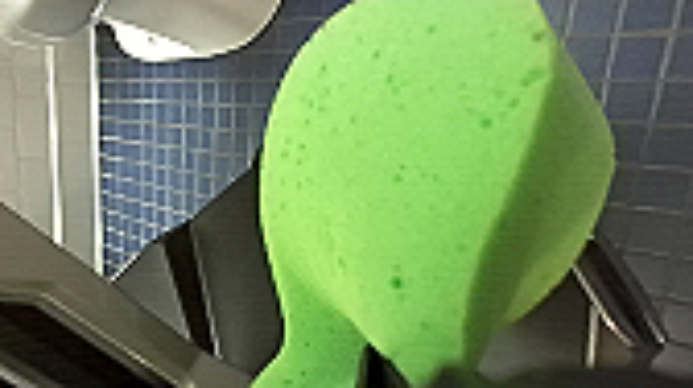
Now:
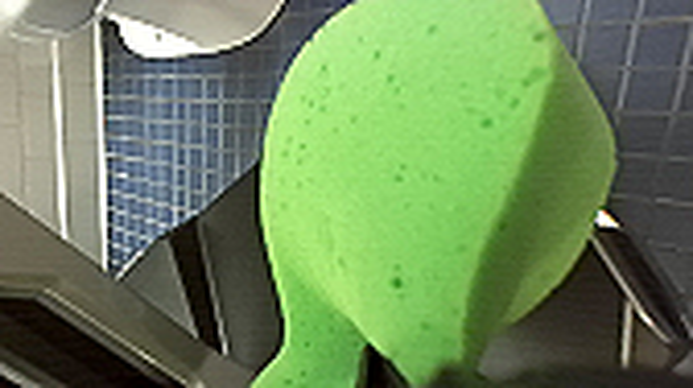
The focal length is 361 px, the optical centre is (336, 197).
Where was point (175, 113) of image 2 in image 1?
[170, 117]
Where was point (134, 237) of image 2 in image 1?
[128, 239]
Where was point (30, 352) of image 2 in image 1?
[28, 354]
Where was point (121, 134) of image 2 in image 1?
[116, 137]
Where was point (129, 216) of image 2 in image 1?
[124, 218]
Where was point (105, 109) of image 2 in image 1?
[100, 113]
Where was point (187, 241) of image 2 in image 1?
[181, 245]
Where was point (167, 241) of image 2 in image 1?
[159, 245]
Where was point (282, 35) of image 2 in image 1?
[278, 39]
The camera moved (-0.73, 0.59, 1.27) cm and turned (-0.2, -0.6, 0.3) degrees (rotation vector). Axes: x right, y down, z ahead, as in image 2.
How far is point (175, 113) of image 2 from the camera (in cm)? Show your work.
Same point in image 1: (170, 117)
Lens distortion: small
Without the rotation = (170, 117) rotated by (0.2, 0.6, -0.3) degrees = (174, 117)
Parallax in y = 117 - 113 = 4 px, too small to triangulate
Depth by eye ≈ 86.4 cm
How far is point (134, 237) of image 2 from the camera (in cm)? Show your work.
Same point in image 1: (128, 239)
Lens distortion: small
Without the rotation = (128, 239) rotated by (0.2, 0.6, -0.3) degrees = (133, 239)
Parallax in y = 239 - 237 = 2 px, too small to triangulate
Depth by eye ≈ 101.3 cm
